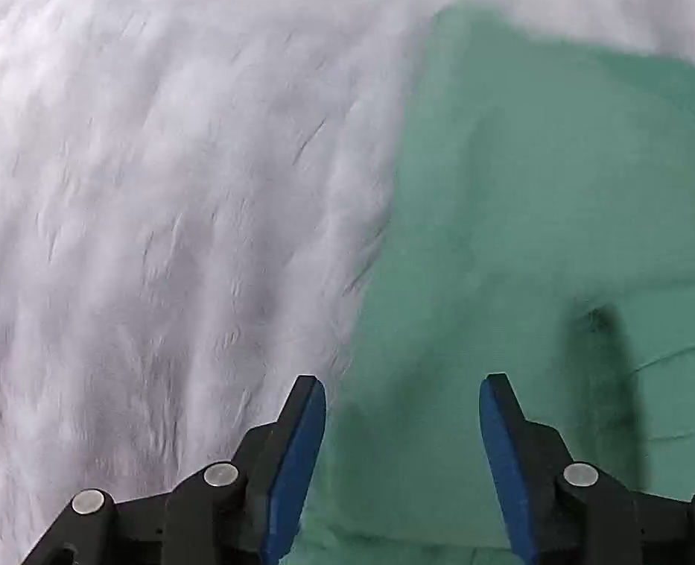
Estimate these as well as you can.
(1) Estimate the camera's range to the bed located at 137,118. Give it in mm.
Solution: 216 millimetres
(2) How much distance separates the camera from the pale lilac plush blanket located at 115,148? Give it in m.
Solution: 0.211 metres
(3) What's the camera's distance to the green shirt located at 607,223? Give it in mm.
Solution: 158 millimetres
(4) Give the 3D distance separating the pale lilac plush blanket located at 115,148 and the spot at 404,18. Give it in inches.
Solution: 6.8 inches
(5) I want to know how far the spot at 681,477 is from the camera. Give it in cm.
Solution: 11.3 centimetres
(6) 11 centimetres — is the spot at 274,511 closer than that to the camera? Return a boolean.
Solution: True
